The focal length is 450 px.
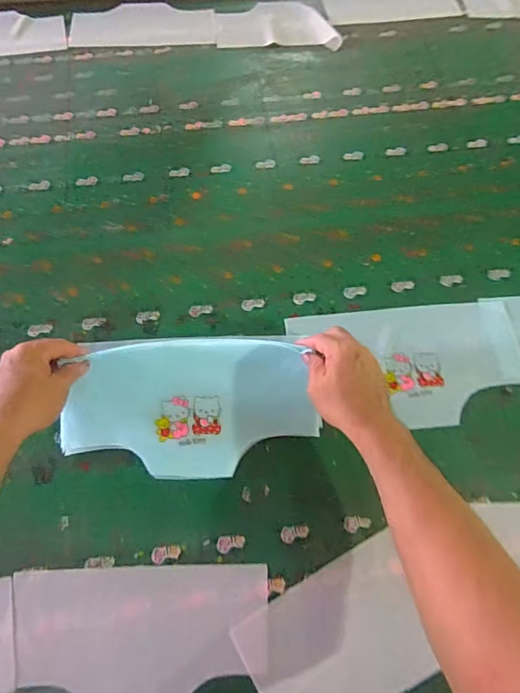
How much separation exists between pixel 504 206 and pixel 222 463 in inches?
24.01

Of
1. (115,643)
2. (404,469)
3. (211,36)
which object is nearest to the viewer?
(404,469)

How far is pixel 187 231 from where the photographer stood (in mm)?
682

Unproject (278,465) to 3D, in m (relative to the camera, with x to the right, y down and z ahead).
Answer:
(0.021, 0.147, 0.579)

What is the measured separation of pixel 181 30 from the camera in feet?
2.816

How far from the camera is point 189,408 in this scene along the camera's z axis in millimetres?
581

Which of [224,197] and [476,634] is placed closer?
[476,634]

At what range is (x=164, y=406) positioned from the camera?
1.892 ft

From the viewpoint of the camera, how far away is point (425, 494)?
44.1cm

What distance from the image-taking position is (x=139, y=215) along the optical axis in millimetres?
687

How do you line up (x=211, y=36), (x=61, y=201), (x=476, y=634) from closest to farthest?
(x=476, y=634)
(x=61, y=201)
(x=211, y=36)

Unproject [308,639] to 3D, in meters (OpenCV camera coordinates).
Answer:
(0.052, 0.322, 0.528)

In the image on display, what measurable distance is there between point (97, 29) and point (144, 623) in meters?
1.033

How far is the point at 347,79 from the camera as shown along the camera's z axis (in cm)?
84.1

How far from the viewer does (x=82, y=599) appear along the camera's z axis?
20.08 inches

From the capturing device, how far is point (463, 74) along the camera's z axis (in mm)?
866

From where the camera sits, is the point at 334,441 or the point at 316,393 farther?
the point at 334,441

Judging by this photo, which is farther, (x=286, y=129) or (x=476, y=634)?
(x=286, y=129)

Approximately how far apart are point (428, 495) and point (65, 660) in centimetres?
41.7

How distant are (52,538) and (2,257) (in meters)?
0.403

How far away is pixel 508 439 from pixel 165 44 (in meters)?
0.914

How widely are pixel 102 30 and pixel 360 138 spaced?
0.572 metres

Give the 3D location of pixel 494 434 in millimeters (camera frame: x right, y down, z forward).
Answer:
(302, 111, 617)
